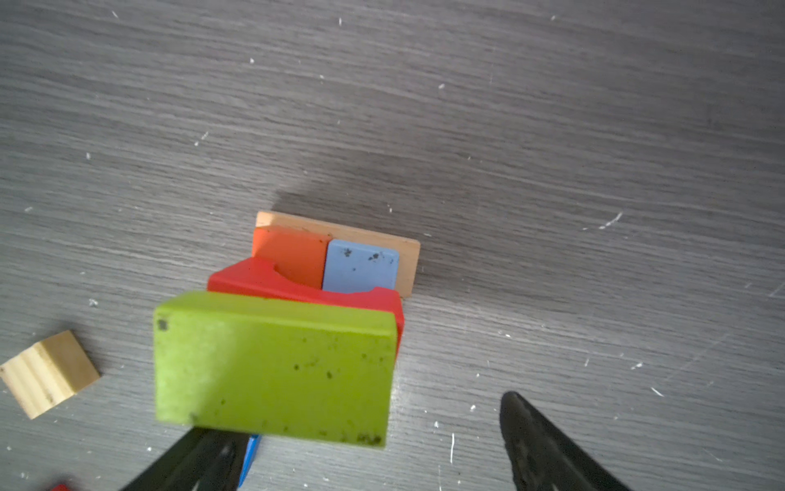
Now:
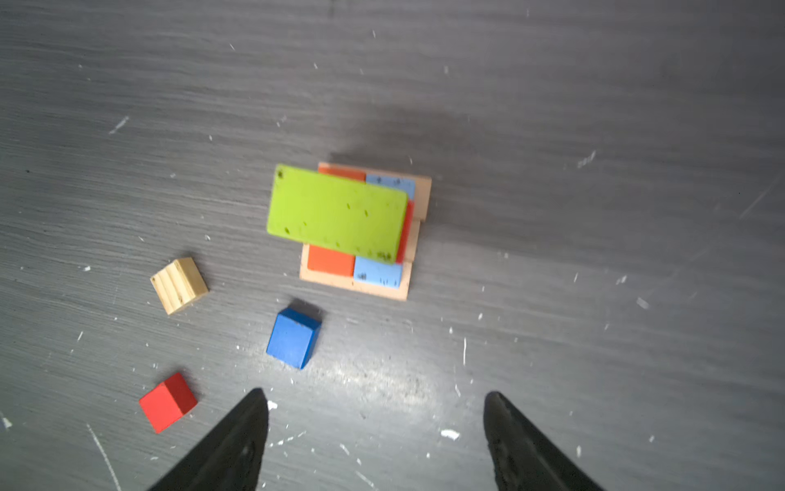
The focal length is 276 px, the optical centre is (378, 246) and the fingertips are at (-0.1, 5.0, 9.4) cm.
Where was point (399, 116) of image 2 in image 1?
[375, 146]
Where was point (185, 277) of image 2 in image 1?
[55, 367]
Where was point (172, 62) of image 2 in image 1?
[11, 29]
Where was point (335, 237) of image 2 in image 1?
[281, 419]
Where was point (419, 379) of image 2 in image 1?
[395, 481]
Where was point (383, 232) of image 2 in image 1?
[363, 402]
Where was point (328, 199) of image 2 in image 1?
[261, 359]
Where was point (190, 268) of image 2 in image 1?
[66, 349]
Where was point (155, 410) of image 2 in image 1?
out of view
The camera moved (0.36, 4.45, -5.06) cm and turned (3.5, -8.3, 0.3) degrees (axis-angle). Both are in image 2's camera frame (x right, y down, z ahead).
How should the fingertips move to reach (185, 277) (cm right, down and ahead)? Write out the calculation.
Same point in image 1: (55, 367)
Lens distortion: small
Corrected for the turn = (55, 367) rotated by (-3.5, 8.3, -0.3) degrees = (130, 370)
Shift in y = 370 - 277 = 93 px
Pixels from centre = 370 - 246 = 124 px
Depth = (focal length × move down - pixels from centre × move ahead) / shift = (276 × 4.45 - 124 × (-5.06)) / 93 = (1228.2 - (-627.44)) / 93 = 1855.64 / 93 = 20.0 cm
Right of the camera = (x - centre x) × depth / focal length = (185 - 378) × 20.0 / 276 = -14.0 cm
Down from the camera = (y - centre y) × depth / focal length = (277 - 246) × 20.0 / 276 = 2.2 cm
From the fingertips = (right, down, depth) - fingertips = (-14.0, 2.2, 20.0) - (-0.1, 5.0, 9.4) = (-13.9, -2.8, 10.6) cm
Is that point where the fingertips would close? no
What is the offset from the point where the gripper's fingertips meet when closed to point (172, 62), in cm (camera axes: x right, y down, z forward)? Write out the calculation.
Same point in image 1: (11, 29)
Lens distortion: small
Corrected for the turn = (11, 29) rotated by (-3.5, 8.3, -0.3) degrees = (114, 86)
Shift in x = 114 - 172 = -58 px
Pixels from centre = 114 - 378 = -264 px
Depth = (focal length × move right - pixels from centre × move ahead) / shift = (276 × 0.36 - (-264) × (-5.06)) / (-58) = (99.36 - 1335.84) / (-58) = -1236.48 / (-58) = 21.3 cm
Right of the camera ≈ -15.9 cm
Down from the camera ≈ -13.3 cm
From the fingertips = (right, down, depth) - fingertips = (-15.9, -13.3, 21.3) - (-0.1, 5.0, 9.4) = (-15.8, -18.3, 11.9) cm
Is that point where the fingertips would close? no
